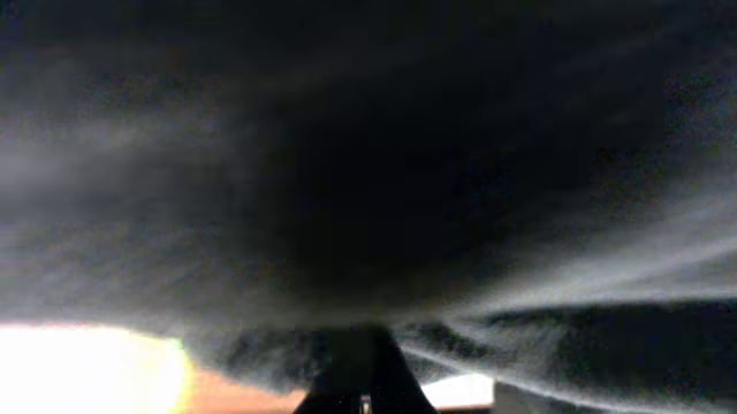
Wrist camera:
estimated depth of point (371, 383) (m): 0.065
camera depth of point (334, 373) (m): 0.066
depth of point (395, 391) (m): 0.060
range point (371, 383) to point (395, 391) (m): 0.006
